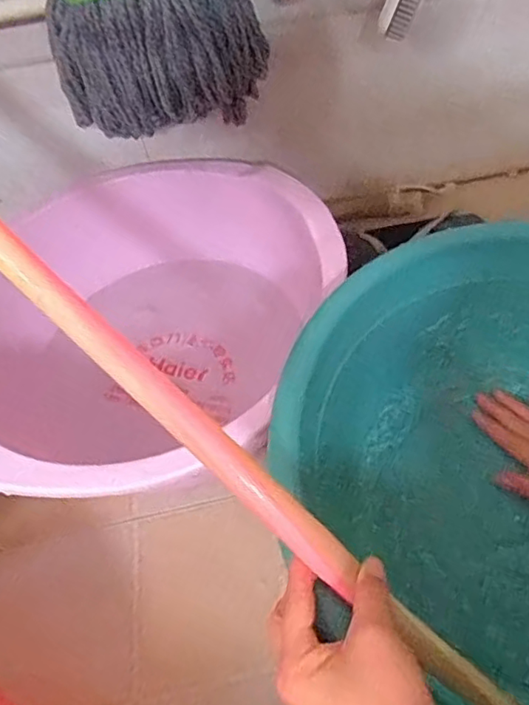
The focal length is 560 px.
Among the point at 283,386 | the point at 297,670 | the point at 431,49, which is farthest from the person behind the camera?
the point at 431,49

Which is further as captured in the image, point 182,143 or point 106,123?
point 182,143

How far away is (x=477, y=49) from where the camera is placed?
658mm

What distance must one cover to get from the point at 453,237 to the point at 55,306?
1.171 feet

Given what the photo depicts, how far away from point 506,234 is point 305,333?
0.697ft

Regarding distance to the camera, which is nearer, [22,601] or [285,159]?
[22,601]

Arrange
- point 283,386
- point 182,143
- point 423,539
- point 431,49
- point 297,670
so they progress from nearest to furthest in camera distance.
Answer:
1. point 297,670
2. point 283,386
3. point 423,539
4. point 431,49
5. point 182,143

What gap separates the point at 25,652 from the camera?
0.549m

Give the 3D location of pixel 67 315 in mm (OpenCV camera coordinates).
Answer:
(-111, -23, 334)

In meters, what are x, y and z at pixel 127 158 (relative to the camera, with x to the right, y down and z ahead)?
(-0.171, -0.247, 0.702)

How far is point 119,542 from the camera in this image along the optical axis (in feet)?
1.922

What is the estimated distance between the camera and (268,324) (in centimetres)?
67.9

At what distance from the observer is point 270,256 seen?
0.682m

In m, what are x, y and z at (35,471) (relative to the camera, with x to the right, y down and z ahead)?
(-0.169, 0.085, 0.455)

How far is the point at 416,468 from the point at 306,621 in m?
0.282

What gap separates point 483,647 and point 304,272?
39.0cm

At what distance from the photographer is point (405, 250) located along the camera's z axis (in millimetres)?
514

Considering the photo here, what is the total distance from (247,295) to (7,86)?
1.155 feet

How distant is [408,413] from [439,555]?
0.140m

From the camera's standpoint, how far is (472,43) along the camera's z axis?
65.0 centimetres

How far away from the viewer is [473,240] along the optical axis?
0.510 metres

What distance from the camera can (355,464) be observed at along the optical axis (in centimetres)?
57.1

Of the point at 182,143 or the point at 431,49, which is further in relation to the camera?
the point at 182,143
